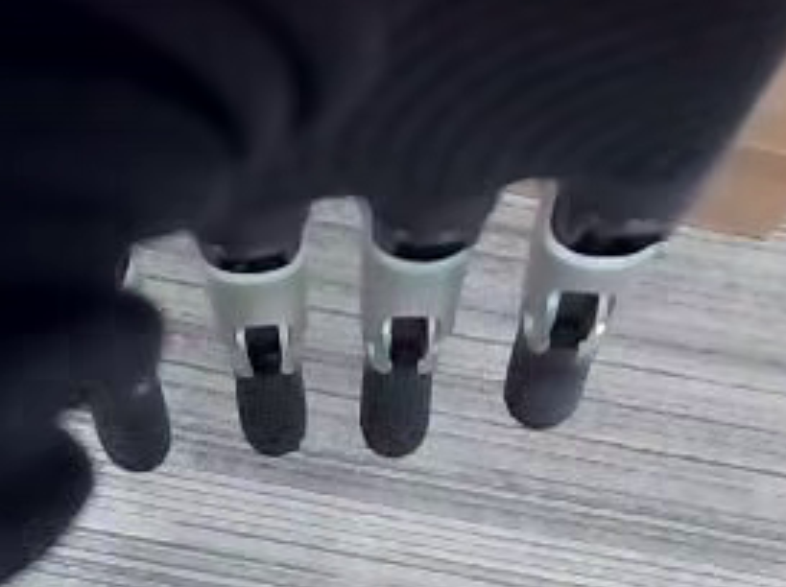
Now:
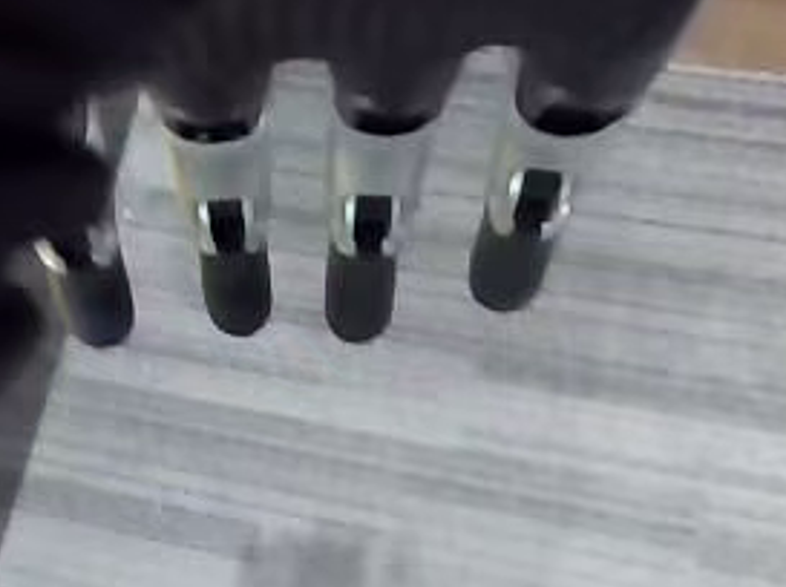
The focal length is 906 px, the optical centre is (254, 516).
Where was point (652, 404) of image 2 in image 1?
[359, 495]
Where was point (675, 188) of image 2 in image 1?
hidden
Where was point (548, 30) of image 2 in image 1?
on the gripper
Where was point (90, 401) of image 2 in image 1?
out of view
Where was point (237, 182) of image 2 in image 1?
moved
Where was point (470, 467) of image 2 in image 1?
[182, 562]
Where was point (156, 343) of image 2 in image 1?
out of view
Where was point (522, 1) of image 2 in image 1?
on the gripper
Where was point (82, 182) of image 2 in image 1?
on the gripper
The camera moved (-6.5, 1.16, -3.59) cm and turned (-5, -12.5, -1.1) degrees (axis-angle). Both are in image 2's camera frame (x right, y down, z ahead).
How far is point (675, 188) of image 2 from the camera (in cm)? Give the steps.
In image 1: hidden, so can't triangulate
Estimated depth ~ 62.8 cm
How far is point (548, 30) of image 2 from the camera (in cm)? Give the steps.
In image 1: it moves with the camera, so can't triangulate
Estimated depth ~ 8.1 cm
